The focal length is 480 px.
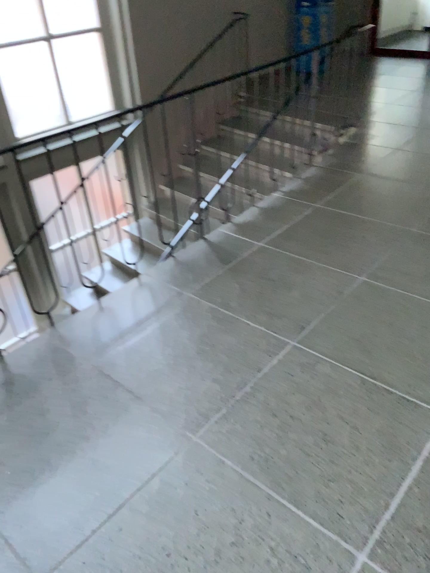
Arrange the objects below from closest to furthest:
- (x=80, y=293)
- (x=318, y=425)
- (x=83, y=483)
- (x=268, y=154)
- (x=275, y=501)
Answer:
1. (x=275, y=501)
2. (x=83, y=483)
3. (x=318, y=425)
4. (x=80, y=293)
5. (x=268, y=154)

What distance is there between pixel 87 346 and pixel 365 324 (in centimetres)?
135

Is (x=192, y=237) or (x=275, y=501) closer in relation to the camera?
(x=275, y=501)

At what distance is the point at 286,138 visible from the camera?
11.8 ft

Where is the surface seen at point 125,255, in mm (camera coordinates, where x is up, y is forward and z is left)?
(142, 2693, 500)

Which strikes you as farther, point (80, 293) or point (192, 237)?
point (192, 237)

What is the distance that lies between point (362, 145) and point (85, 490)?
3870 mm

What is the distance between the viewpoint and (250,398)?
6.48 ft

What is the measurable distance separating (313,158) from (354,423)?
2.74m

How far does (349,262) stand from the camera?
2.79 m

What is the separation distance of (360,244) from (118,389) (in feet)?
5.69

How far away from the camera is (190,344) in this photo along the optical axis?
2.29m

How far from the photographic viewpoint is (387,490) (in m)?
1.59

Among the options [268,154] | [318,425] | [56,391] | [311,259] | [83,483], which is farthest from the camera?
[268,154]

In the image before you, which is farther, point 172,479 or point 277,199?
point 277,199

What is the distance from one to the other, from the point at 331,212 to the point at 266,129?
0.73m

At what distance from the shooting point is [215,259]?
2.92 metres

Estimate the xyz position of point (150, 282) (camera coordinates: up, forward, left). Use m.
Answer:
(-0.01, 2.76, 0.37)

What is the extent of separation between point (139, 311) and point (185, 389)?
0.64 metres

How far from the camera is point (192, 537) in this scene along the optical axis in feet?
4.96

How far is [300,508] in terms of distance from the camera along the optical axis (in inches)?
61.5

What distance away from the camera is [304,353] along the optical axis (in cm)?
217

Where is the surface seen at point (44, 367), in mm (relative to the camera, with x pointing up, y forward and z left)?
(-403, 2217, 785)
